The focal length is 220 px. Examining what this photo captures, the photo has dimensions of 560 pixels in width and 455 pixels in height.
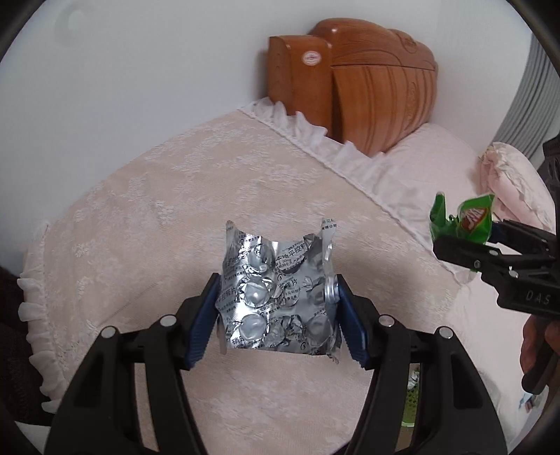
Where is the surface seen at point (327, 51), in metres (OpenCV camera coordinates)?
(0.122, -0.415, 0.372)

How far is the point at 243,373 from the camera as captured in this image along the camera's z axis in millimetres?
184

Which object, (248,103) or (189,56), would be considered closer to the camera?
(189,56)

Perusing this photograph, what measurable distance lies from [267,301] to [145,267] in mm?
225

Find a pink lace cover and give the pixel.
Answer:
(140, 210)

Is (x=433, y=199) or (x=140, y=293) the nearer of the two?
(x=140, y=293)

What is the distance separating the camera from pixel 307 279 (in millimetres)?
104

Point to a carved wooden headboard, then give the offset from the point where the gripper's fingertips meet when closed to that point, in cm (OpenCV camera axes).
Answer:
[371, 81], offset (29.5, -48.7, 37.2)

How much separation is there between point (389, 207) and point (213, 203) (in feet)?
0.870

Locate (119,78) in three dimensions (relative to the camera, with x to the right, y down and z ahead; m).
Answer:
(-0.277, -0.265, 0.233)

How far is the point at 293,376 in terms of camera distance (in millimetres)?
183

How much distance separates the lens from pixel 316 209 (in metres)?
0.300

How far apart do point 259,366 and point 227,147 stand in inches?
14.12

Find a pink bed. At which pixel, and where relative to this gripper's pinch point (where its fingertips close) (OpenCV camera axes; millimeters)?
(438,168), offset (848, -344, 729)

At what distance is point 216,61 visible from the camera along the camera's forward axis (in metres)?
0.338

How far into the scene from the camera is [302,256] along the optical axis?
10.8 centimetres

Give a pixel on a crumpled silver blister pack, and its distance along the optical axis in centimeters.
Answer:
(280,291), 10.5 centimeters

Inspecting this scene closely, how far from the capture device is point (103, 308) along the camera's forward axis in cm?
20.9

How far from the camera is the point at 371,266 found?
0.251m

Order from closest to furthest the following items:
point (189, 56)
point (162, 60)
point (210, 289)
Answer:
1. point (210, 289)
2. point (162, 60)
3. point (189, 56)

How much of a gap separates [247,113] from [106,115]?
12.42 inches
